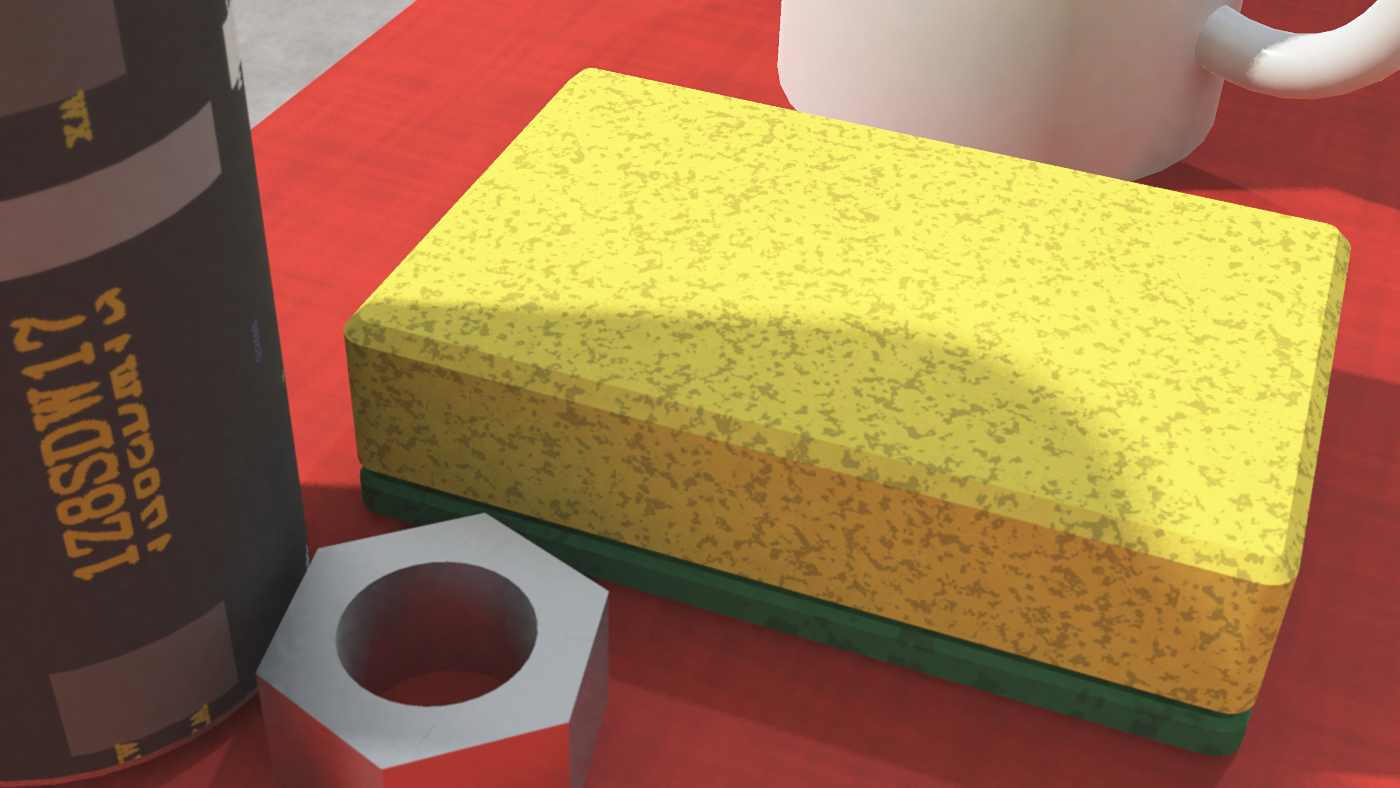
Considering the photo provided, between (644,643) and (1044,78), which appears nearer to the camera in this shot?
(644,643)

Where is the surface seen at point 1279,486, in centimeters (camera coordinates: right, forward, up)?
(6.1, 18.8, -1.0)

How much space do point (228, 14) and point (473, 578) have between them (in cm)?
6.6

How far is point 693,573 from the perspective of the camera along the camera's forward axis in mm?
209

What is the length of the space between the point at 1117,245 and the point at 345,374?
104mm

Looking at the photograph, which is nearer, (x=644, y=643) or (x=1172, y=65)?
(x=644, y=643)

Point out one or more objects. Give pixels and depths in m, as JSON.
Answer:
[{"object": "nut", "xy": [432, 626], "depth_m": 0.198}]

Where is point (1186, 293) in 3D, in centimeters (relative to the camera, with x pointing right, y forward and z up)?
(5.9, 21.6, 1.2)

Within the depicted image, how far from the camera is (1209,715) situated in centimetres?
19.4

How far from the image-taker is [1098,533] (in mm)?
184

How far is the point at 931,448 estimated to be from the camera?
7.54 inches

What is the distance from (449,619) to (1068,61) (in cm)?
13.6

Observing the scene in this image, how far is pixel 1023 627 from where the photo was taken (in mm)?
194

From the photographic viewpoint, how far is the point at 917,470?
0.189m

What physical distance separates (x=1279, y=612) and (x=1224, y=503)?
0.012 m

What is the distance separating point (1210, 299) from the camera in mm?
215

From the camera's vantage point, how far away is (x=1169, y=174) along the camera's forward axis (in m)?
0.294

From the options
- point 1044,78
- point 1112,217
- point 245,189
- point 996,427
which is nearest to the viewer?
point 245,189
